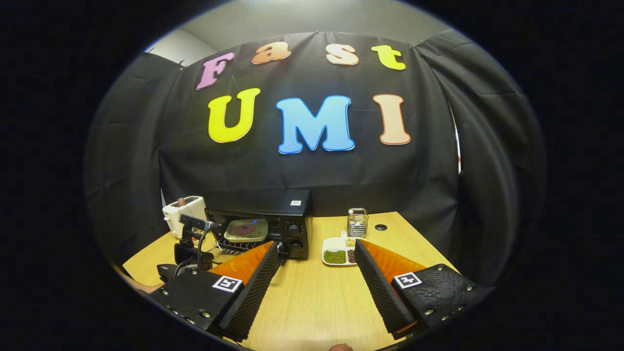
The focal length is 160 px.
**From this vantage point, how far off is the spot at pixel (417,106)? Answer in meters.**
0.60 m

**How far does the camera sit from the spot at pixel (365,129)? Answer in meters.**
0.63 m

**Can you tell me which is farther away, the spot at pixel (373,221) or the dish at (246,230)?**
the spot at pixel (373,221)

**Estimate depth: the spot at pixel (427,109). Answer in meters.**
0.59 m

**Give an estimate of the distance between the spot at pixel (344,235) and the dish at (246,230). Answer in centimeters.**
34 cm

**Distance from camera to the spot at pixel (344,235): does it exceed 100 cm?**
no

